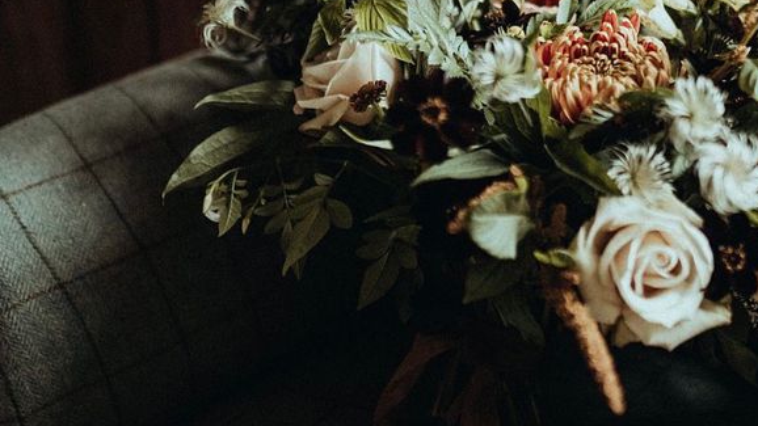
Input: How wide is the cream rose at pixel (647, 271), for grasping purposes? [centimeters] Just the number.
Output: 7.2
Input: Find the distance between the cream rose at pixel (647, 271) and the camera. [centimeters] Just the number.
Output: 65.7
